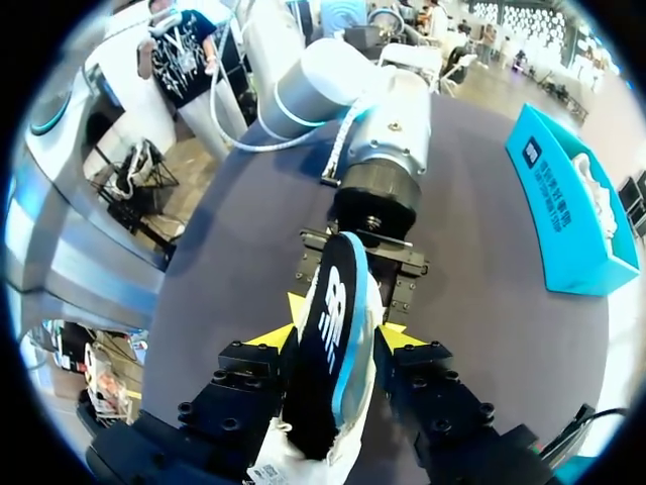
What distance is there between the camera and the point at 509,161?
33.7 centimetres

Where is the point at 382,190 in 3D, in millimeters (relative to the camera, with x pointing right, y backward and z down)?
(31, -141, -40)

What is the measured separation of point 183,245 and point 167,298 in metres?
0.100

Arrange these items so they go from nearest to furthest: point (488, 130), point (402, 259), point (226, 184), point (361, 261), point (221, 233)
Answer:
point (361, 261)
point (402, 259)
point (221, 233)
point (226, 184)
point (488, 130)

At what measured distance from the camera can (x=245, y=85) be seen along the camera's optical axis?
201.0cm

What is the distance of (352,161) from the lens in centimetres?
23.5

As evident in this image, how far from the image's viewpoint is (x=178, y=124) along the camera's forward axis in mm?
1901

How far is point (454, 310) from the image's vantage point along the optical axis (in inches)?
8.97

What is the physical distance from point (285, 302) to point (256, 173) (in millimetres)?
248

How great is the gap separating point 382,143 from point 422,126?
6.9 cm

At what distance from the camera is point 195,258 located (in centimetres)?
29.2

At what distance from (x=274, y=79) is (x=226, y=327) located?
0.348m

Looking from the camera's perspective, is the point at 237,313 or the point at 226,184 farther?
the point at 226,184

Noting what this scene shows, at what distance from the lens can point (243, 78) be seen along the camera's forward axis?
192.5cm

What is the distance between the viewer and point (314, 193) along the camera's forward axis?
32.2 cm

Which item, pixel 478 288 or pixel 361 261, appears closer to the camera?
pixel 361 261

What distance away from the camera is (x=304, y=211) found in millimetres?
309

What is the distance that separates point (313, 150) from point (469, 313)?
1.232ft

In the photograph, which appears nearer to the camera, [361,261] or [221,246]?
[361,261]

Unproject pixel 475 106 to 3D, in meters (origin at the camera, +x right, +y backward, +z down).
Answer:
(0.442, -0.455, -0.453)

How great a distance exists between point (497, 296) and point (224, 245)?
40.7 cm

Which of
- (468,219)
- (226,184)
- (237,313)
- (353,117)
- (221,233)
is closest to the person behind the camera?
(353,117)

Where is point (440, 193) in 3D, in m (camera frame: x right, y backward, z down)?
(0.167, -0.306, -0.089)
